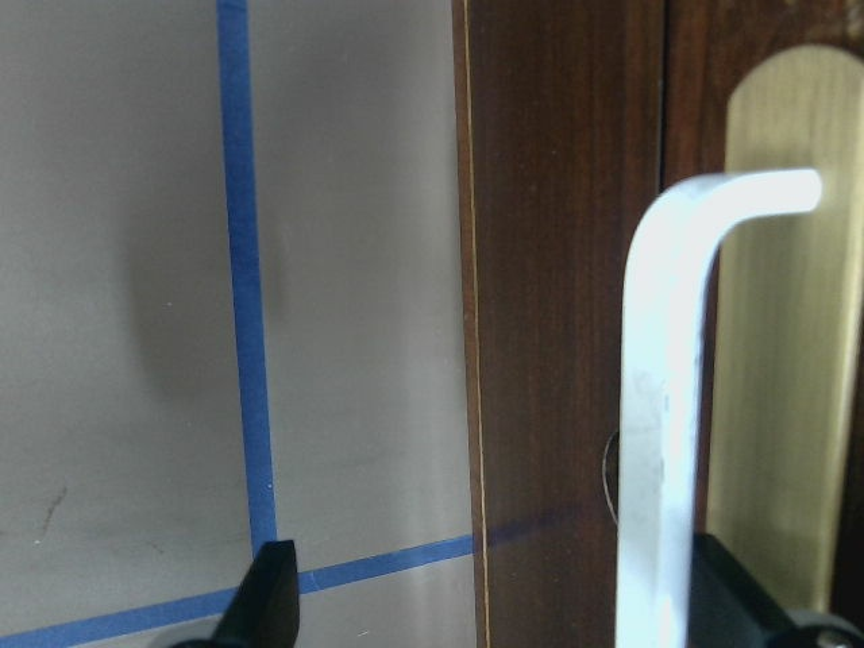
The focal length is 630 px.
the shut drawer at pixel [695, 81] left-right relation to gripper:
Right.
